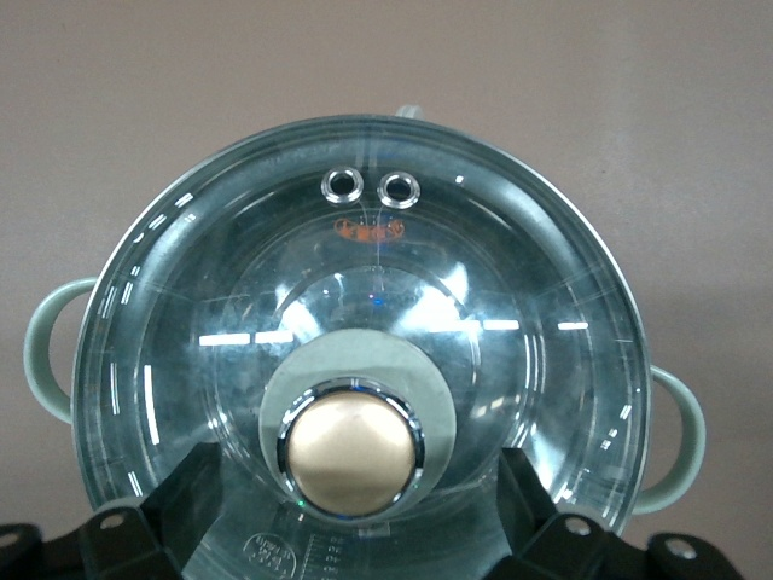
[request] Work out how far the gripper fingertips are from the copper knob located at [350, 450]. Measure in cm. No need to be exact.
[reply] 3
